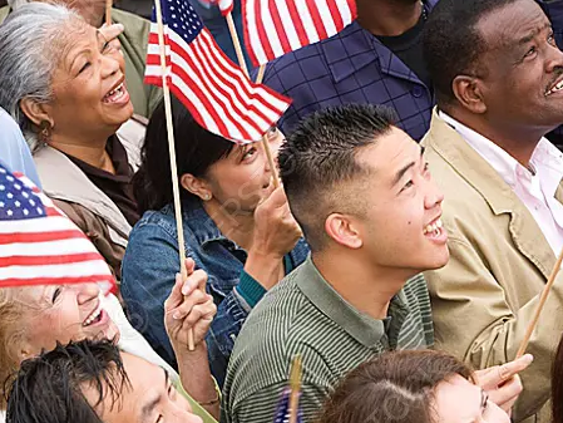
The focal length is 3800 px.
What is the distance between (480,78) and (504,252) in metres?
0.83

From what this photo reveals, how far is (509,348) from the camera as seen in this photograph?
9.50m

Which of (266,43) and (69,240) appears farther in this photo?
(266,43)

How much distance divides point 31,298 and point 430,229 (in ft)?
3.92

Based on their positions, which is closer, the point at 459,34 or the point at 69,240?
the point at 69,240

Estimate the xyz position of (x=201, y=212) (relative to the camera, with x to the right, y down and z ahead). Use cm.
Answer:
(-22, 0, 1029)

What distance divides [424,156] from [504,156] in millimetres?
299

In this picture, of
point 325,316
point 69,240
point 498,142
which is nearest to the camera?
point 69,240

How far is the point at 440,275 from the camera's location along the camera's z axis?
10017mm

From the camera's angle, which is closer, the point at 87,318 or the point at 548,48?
the point at 87,318

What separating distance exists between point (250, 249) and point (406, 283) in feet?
1.97

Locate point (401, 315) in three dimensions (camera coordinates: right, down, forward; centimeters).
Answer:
(31, 27, 967)

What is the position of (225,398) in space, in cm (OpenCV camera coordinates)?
(-14, 45, 914)

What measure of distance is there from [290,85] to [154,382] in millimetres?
3289

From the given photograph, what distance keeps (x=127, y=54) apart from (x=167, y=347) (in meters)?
2.41

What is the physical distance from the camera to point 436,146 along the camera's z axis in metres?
10.7

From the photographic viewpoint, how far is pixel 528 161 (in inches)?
434

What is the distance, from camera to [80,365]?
26.1ft

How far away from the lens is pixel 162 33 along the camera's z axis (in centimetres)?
958

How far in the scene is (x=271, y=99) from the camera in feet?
32.2

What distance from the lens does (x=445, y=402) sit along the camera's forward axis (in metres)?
8.08

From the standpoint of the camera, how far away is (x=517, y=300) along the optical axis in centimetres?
1014

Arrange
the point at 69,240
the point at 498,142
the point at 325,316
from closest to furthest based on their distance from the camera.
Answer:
1. the point at 69,240
2. the point at 325,316
3. the point at 498,142
